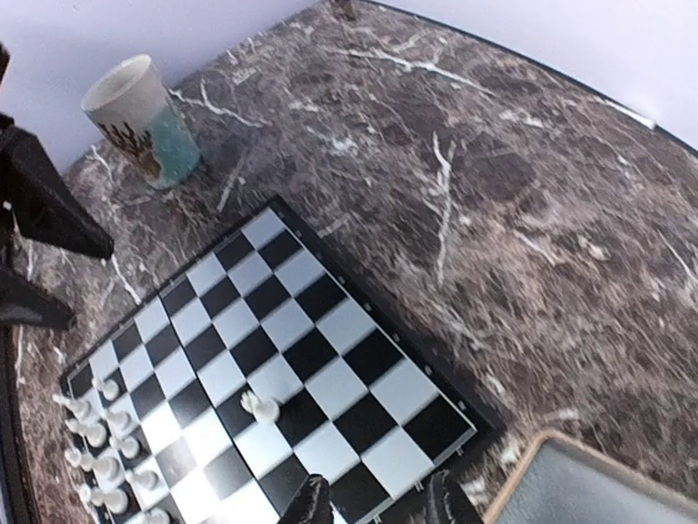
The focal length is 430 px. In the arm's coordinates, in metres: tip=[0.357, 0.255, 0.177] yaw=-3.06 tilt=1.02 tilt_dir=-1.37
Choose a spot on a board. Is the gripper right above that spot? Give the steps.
Board: pixel (268, 318)
Going straight down, the gripper lands at: (431, 505)
Error right in the picture ≈ -0.113 m
Error up in the picture ≈ 0.132 m
Picture right, in the arm's axes = (cos(yaw), sin(yaw)) = (cos(-3.06), sin(-3.06)) = (-0.997, -0.082)
Picture up, in the arm's axes = (-sin(yaw), cos(yaw)) = (0.082, -0.997)
Move = error right × picture right + error up × picture up = -0.113 × (-0.997, -0.082) + 0.132 × (0.082, -0.997) = (0.123, -0.122) m
Goal = tip + move = (0.357, 0.255) + (0.123, -0.122) = (0.480, 0.133) m
Distance to move = √(0.123² + (-0.122)²) = 0.173 m
Lined up (within 0.02 m)? 0.173 ≥ 0.02, so no
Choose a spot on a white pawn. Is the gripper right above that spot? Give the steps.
White pawn: pixel (266, 411)
Going straight down, the gripper lands at: (431, 505)
Error right in the picture ≈ -0.106 m
Error up in the picture ≈ 0.062 m
Picture right, in the arm's axes = (cos(yaw), sin(yaw)) = (cos(-3.06), sin(-3.06)) = (-0.997, -0.082)
Picture up, in the arm's axes = (-sin(yaw), cos(yaw)) = (0.082, -0.997)
Move = error right × picture right + error up × picture up = -0.106 × (-0.997, -0.082) + 0.062 × (0.082, -0.997) = (0.111, -0.053) m
Goal = tip + move = (0.357, 0.255) + (0.111, -0.053) = (0.468, 0.202) m
Distance to move = √(0.111² + (-0.053)²) = 0.123 m
Lined up (within 0.02 m)? 0.123 ≥ 0.02, so no
